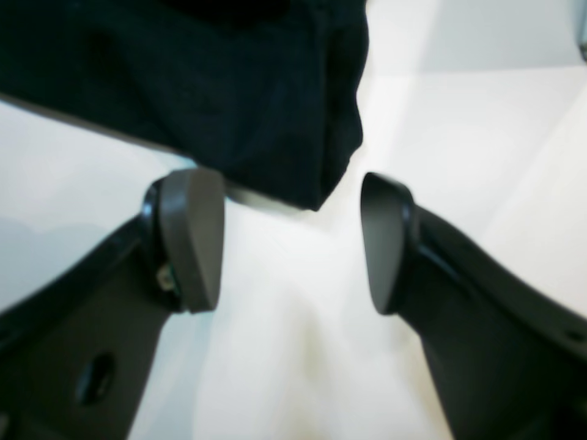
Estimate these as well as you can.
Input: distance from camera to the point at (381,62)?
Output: about 21.7 centimetres
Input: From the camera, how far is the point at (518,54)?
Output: about 24.9 centimetres
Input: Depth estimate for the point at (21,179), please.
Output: about 16.3 centimetres
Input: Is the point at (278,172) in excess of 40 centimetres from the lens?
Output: no
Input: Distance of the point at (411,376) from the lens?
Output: about 23.8 centimetres
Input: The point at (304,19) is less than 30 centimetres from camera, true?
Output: yes
